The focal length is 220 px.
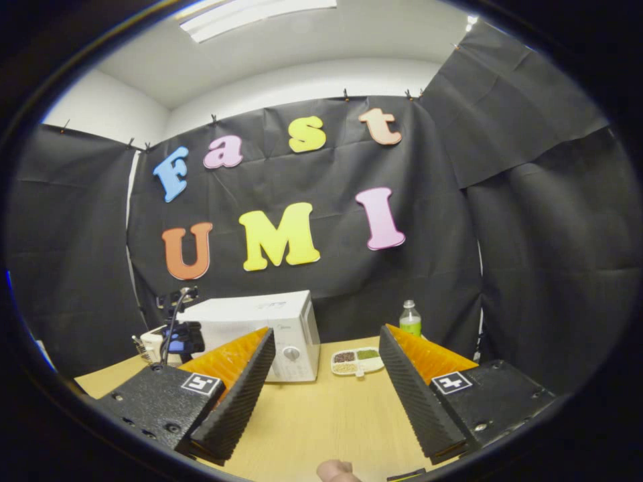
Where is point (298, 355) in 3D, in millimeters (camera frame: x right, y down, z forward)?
(-58, 329, 471)

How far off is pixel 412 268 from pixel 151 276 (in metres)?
1.264

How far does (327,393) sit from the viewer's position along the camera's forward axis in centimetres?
41.4

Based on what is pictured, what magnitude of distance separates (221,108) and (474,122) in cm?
164.8

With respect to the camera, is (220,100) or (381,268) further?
(220,100)

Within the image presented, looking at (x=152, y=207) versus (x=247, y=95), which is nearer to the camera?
(x=152, y=207)

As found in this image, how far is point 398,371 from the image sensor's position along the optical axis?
0.306ft

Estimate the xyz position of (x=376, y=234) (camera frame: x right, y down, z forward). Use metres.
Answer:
(0.234, -0.031, 0.884)

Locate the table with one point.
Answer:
(317, 422)

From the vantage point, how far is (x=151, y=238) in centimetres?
86.4

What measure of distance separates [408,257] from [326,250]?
0.354 metres

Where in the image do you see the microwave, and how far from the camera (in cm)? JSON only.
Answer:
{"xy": [274, 321], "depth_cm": 47.5}

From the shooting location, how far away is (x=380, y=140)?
938mm

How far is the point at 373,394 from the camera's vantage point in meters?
0.381

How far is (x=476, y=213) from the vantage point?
2.487ft

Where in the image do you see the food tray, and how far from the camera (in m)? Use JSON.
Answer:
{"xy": [358, 361], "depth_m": 0.559}

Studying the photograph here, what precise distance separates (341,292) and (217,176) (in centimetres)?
89.9

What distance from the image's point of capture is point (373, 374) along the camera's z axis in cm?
48.0

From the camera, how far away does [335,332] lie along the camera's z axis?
0.845 metres

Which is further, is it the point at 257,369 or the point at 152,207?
the point at 152,207
